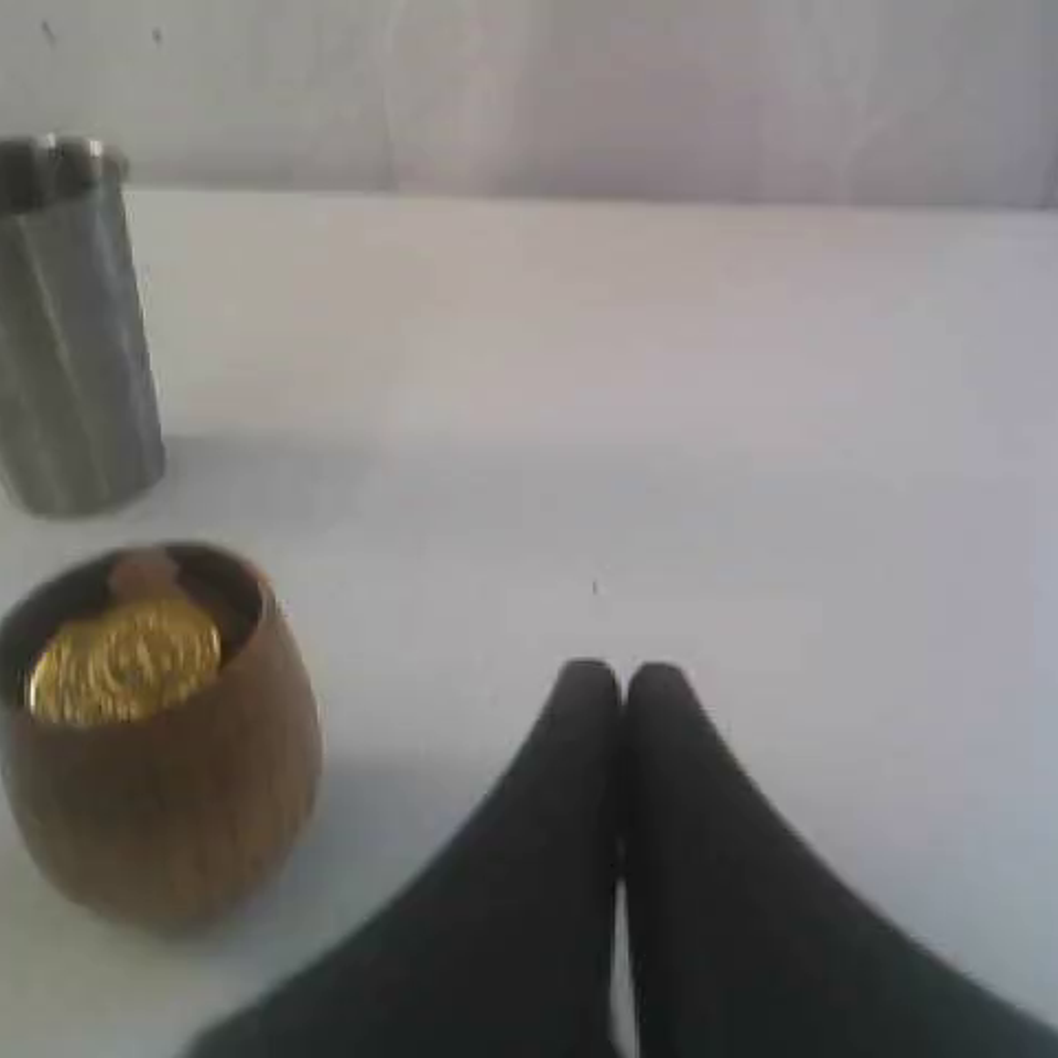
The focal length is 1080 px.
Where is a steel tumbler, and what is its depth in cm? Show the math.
Pixel: (34, 322)
Edges: (3, 140), (54, 516)
Size in the image = √((54 − 3)² + (516 − 140)²) = 379 px
Actual size ≈ 14.5 cm
Distance from the camera = focal length × actual size / size in the image = 1080 × 14.5 / 379 = 41.3 cm
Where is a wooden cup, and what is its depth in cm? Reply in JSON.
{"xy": [153, 732], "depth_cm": 24.1}
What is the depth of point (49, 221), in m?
0.37
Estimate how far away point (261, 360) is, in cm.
53.6
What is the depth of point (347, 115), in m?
0.73
